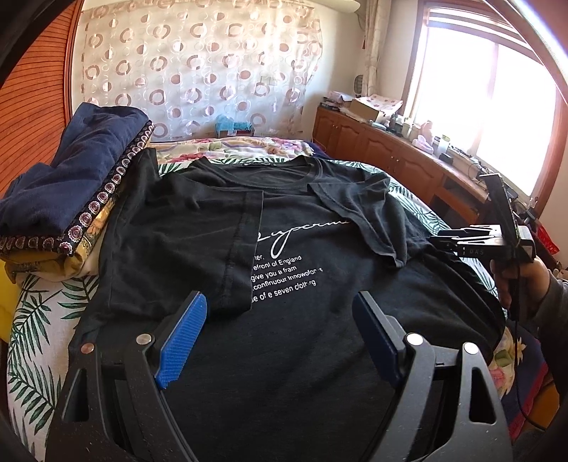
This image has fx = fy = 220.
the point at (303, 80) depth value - 1.70 m
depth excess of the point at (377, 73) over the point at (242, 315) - 1.39 m
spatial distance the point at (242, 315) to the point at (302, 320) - 0.05 m
